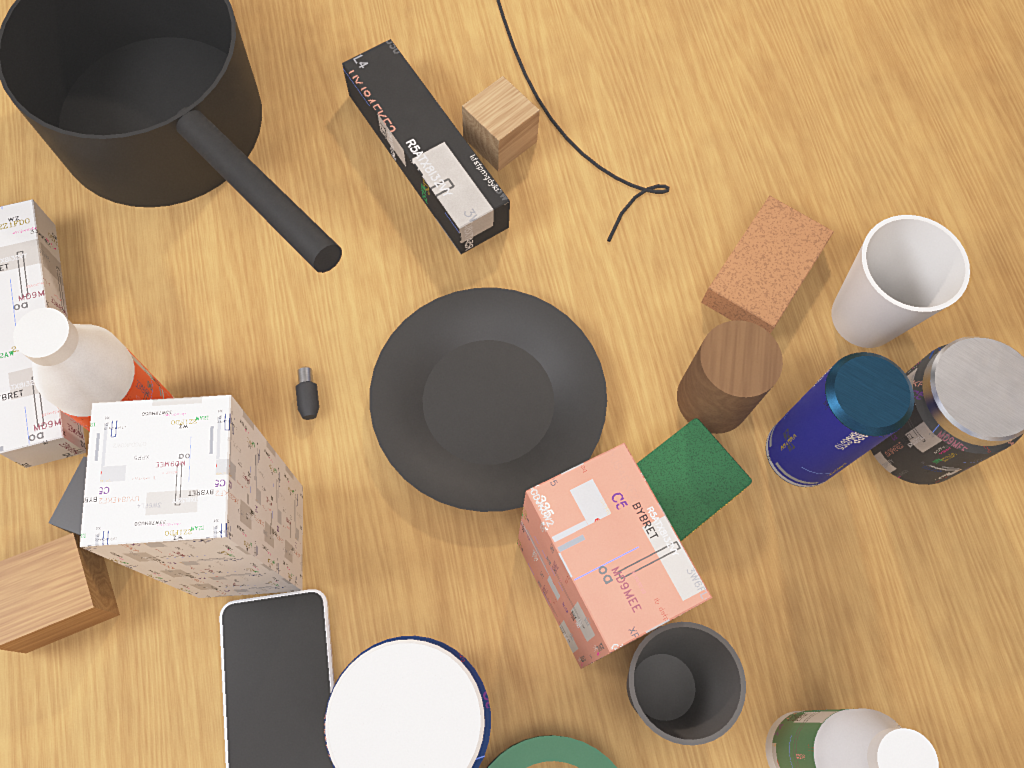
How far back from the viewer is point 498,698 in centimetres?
61.0

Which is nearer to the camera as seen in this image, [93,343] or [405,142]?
[93,343]

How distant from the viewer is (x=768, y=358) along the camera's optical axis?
2.002ft

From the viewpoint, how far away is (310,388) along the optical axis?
2.182 ft

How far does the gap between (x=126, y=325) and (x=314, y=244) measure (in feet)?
0.67

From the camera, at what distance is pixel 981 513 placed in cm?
66.1

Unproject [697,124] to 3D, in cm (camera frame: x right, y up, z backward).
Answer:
(15.4, 21.5, -76.8)

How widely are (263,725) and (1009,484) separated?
1.784 ft

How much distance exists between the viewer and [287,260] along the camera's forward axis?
0.72 meters

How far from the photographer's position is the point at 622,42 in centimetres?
79.5

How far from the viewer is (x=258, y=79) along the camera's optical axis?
0.77 metres

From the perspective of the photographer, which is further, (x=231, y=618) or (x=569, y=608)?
(x=231, y=618)

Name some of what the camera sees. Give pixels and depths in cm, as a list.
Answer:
- box (767, 265): 69.5 cm
- plug (307, 394): 66.2 cm

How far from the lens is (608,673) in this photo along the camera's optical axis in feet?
2.02

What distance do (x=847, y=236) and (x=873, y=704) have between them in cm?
35.2

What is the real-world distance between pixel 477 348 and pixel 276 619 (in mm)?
237

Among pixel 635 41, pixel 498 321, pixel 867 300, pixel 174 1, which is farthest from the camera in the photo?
pixel 635 41

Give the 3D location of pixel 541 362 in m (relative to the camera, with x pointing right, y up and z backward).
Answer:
(0.022, 0.016, -0.687)
